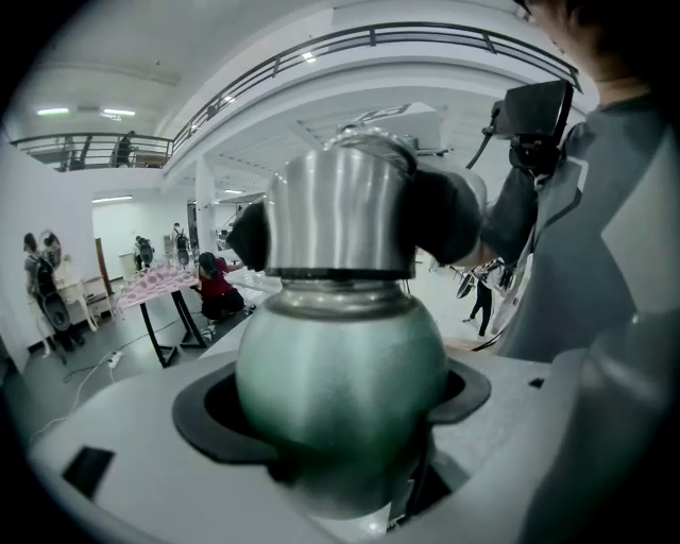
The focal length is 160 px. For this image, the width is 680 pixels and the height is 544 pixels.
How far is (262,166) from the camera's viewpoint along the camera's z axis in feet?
11.668

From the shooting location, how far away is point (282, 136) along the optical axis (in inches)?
83.19

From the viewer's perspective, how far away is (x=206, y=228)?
2.219 meters

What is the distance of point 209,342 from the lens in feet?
4.559

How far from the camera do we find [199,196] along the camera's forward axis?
2035 millimetres

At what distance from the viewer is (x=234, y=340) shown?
571mm

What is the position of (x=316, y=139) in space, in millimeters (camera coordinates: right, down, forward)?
(-389, -2204, 2285)

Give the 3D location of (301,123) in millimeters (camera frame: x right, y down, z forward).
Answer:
(-549, -2119, 1833)

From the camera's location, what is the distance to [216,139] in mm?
1640

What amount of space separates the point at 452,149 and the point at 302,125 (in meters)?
2.451

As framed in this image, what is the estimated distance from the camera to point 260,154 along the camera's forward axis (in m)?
2.777

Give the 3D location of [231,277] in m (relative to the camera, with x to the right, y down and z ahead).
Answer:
(-1.880, 0.156, 2.493)

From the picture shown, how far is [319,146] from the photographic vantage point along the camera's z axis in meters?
2.420

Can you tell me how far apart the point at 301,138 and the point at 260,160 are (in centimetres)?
186.4
